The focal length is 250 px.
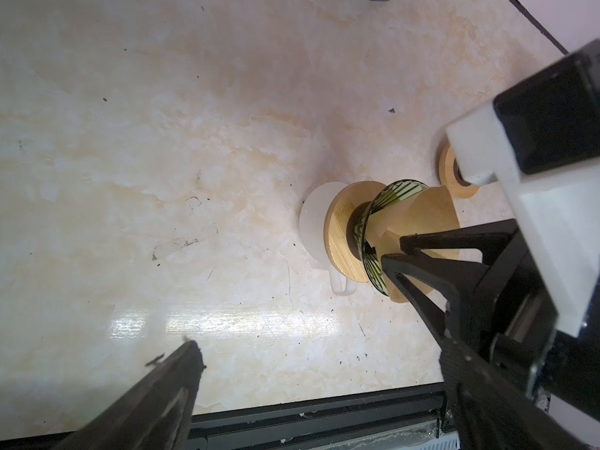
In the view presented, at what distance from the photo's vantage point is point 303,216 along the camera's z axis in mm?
315

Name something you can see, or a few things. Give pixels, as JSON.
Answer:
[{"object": "white cup", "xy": [312, 230]}]

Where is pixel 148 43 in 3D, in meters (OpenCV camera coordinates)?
(-0.152, -0.172, 0.260)

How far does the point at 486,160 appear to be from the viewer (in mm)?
94

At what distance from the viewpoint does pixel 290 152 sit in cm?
32.2

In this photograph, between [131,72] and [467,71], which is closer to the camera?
[131,72]

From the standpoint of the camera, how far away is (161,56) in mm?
265

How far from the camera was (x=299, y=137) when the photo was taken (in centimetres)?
32.4

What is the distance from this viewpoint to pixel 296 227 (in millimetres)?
333

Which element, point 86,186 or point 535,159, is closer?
point 535,159

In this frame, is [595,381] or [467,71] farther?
[467,71]

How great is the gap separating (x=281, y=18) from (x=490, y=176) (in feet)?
1.04

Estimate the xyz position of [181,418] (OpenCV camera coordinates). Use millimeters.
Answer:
(-38, 59, 88)

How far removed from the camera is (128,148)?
0.865 ft

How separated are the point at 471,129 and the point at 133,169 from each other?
0.961 ft

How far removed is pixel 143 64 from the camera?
0.854 ft

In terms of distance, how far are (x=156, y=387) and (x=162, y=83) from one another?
28.2cm

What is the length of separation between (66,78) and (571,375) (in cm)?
40.2
